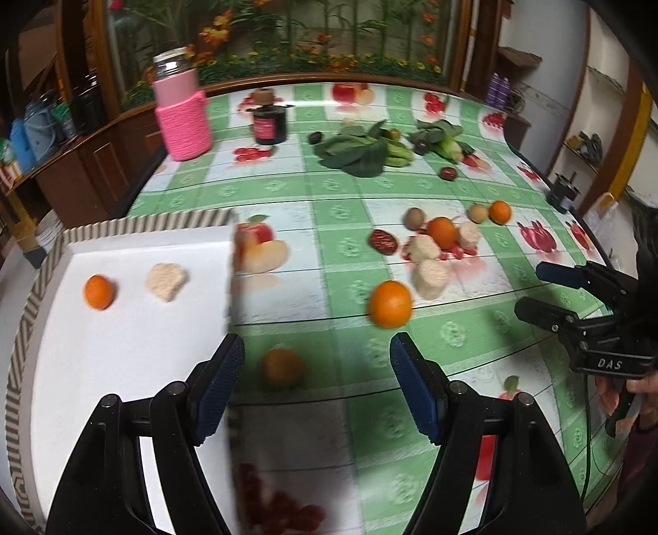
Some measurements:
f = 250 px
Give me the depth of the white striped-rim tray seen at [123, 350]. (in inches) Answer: That's 5.9 inches.
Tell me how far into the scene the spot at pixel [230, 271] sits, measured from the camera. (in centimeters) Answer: The camera is 16.5 centimeters from the spot at pixel [230, 271].
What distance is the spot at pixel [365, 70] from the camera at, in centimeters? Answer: It's 94.5 centimeters away.
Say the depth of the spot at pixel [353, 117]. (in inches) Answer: It's about 17.2 inches away.
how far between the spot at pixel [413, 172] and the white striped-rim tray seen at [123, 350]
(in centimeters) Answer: I'd say 39.0 centimeters.
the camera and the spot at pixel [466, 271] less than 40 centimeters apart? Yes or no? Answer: Yes.
